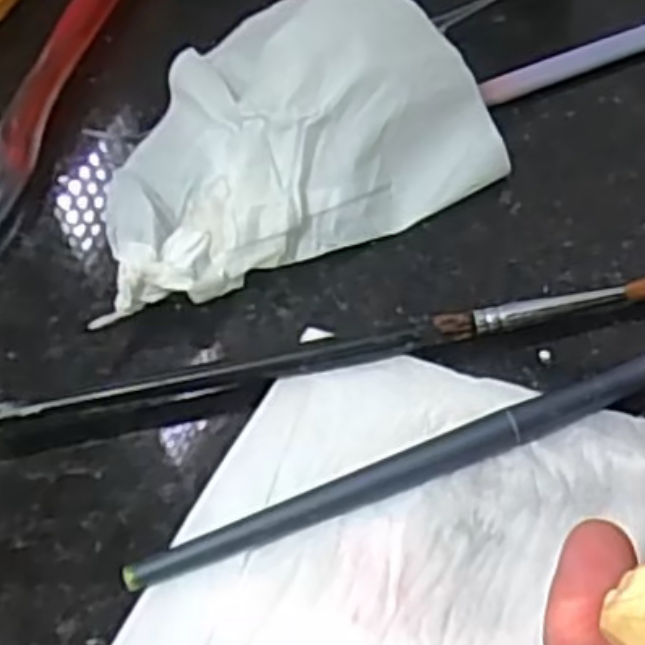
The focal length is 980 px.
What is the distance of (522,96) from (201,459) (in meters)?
0.145

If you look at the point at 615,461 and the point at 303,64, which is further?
the point at 303,64

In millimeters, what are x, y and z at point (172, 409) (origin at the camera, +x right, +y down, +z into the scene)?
(-33, 20, 241)

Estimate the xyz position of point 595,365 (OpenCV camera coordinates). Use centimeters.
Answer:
(6.6, 1.0, 23.2)

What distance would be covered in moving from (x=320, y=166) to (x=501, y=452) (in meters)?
0.088

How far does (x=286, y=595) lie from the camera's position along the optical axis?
0.205 metres

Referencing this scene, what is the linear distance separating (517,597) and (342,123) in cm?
12.6

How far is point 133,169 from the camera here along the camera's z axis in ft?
0.908

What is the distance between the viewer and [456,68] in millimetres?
266

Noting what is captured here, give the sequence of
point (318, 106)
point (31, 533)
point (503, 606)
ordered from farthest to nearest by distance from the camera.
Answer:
point (318, 106)
point (31, 533)
point (503, 606)

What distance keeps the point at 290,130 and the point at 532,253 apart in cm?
7.0

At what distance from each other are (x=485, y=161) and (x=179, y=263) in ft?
0.283

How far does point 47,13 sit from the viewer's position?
1.169 feet

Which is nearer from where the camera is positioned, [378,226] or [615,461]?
[615,461]

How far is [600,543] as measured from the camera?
15.7 centimetres

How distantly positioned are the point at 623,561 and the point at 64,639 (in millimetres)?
115

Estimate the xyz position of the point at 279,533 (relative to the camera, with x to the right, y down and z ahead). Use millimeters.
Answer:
(-8, 44, 212)

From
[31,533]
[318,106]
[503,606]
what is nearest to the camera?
[503,606]

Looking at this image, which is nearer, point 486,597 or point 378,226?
point 486,597

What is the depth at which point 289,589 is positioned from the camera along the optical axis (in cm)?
20.5

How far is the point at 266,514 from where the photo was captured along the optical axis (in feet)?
0.697

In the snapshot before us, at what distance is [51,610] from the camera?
215 millimetres

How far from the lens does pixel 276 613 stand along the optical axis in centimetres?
20.3
